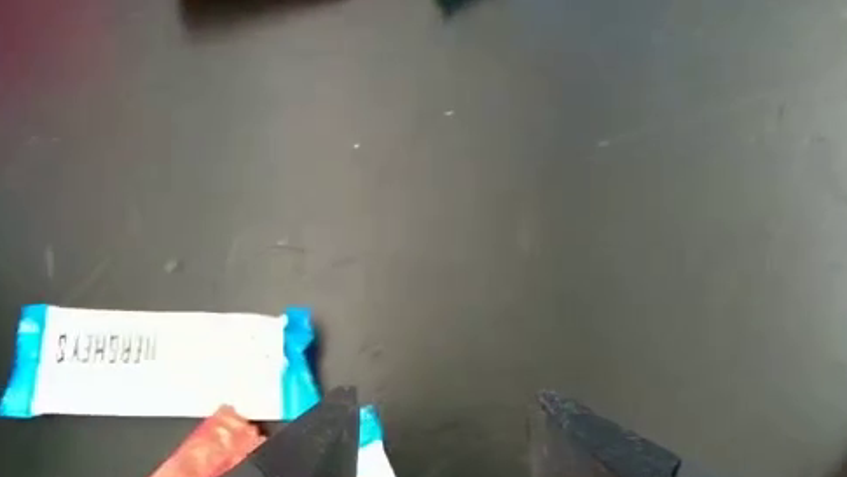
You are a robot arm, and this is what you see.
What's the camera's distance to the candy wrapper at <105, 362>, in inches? 6.7 in or so.
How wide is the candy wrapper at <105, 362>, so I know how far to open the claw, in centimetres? 3.0 cm wide.
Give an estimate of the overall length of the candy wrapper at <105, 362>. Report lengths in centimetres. around 8.9 cm
